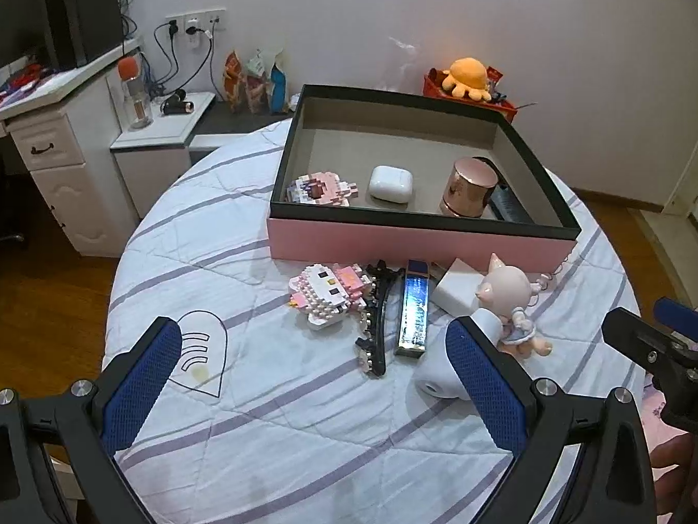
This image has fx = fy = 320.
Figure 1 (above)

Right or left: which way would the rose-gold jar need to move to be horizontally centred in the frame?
left
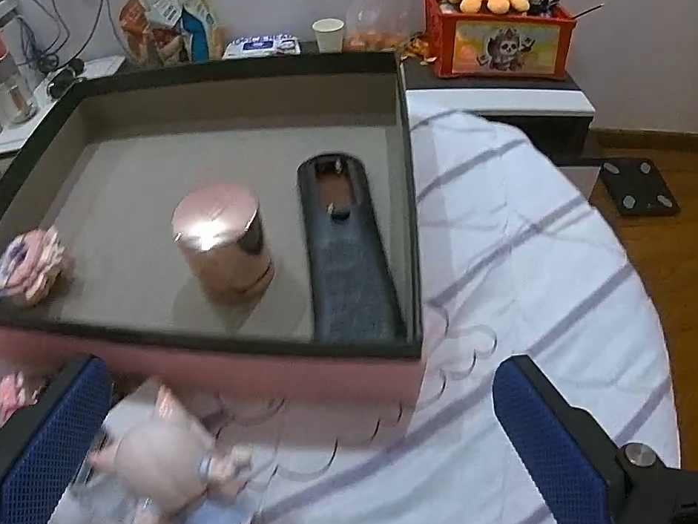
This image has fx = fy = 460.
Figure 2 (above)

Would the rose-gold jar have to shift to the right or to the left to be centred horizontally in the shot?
right
